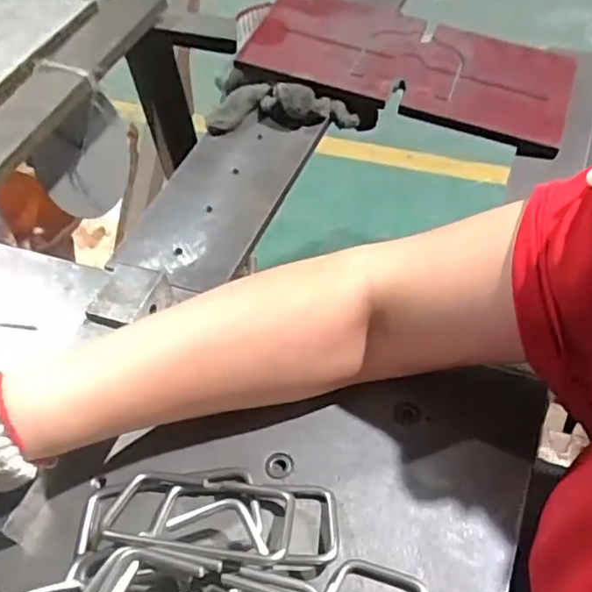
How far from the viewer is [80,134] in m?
0.801

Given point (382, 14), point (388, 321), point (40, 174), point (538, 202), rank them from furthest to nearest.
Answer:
point (40, 174)
point (382, 14)
point (388, 321)
point (538, 202)

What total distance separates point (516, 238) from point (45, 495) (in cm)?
30.9

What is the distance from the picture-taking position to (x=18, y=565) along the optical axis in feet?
1.084

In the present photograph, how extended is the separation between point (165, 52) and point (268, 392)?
0.648 metres

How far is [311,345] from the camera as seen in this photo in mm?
348

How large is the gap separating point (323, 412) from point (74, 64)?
54.8 centimetres

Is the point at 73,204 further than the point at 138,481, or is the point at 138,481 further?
the point at 73,204

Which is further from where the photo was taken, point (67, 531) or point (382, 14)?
point (382, 14)

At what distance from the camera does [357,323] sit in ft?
1.152

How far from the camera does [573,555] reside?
0.283 metres

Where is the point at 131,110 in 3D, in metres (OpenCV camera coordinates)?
(-0.324, -0.359, 1.285)

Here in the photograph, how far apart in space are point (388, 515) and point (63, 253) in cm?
88.5

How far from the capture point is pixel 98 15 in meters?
0.838

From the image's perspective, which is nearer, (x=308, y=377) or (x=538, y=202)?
(x=538, y=202)

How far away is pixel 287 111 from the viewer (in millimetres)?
579

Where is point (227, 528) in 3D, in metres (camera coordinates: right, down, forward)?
(-0.039, 0.134, 0.332)

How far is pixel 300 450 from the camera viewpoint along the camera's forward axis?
36.5cm

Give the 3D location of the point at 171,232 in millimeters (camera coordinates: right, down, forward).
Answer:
(-99, -48, 504)

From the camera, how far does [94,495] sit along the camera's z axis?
1.148ft

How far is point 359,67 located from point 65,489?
466 millimetres

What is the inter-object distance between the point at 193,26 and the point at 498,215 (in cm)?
65.3

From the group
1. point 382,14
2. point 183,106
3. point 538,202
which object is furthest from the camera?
point 183,106
